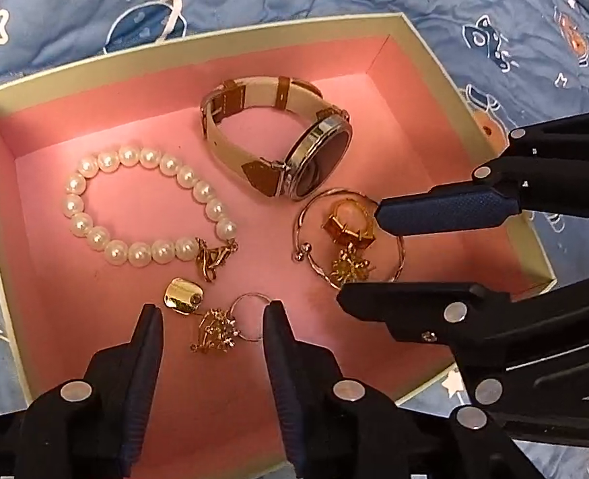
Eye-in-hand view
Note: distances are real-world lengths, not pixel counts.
Could you work out the distance between the spot at pixel (314, 332) and the spot at pixel (359, 412)?
Approx. 9.4 centimeters
What depth would a depth sensor at the camera report for the spot at pixel (359, 412)?
Approx. 7.5 centimeters
Ranking the spot at pixel (26, 308) and the spot at pixel (346, 294) by distance from the camera, which comes out farther?
The spot at pixel (346, 294)
Could you work out the distance between the spot at pixel (26, 308) and the spot at pixel (6, 243)?
Approx. 2.2 centimeters
Of the spot at pixel (6, 243) and the spot at pixel (68, 226), which sits deeper in the scene?
The spot at pixel (68, 226)
What depth does the camera see the spot at pixel (476, 0) at?
Approx. 27.6 centimeters
